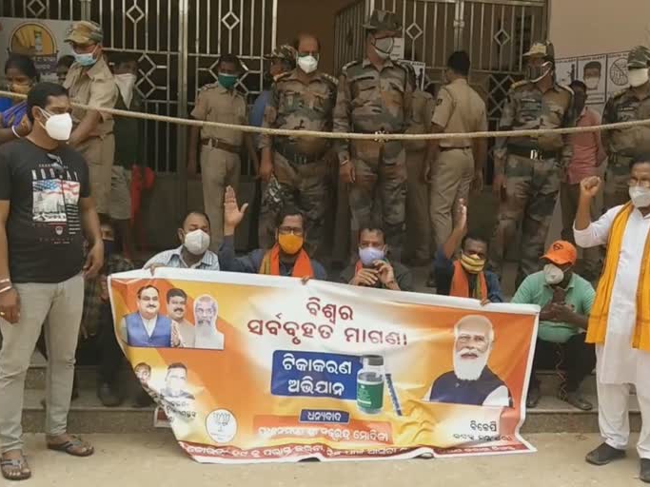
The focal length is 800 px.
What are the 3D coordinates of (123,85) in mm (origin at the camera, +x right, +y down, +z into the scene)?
(-1443, -1134, 5719)

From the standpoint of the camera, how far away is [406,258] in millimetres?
7039

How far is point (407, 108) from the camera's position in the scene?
19.0 feet

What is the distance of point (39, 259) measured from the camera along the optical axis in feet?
12.0

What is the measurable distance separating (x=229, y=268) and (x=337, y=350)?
81cm

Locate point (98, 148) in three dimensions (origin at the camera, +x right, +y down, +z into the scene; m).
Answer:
(-1.47, -0.61, 5.18)

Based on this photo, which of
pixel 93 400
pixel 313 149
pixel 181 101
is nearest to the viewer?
pixel 93 400

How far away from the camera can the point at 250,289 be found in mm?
4223

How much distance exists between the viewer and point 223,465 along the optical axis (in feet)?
13.0

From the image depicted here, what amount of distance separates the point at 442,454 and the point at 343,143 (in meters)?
2.46

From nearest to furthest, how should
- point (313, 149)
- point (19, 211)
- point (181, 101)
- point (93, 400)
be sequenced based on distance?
point (19, 211), point (93, 400), point (313, 149), point (181, 101)

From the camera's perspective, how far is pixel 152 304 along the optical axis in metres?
4.15

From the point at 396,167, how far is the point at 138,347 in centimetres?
244

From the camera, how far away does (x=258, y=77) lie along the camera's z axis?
24.6 ft

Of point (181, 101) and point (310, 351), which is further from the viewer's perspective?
point (181, 101)

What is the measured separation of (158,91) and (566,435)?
15.7ft

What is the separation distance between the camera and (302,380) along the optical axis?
13.8 ft

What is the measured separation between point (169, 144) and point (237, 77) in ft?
4.64

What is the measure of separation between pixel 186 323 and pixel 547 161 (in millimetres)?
3047

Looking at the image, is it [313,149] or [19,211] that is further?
[313,149]

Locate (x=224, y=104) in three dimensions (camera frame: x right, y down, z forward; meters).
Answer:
(-0.81, -1.12, 6.43)

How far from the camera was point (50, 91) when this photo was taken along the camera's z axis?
12.0ft

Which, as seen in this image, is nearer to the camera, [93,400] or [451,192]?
[93,400]
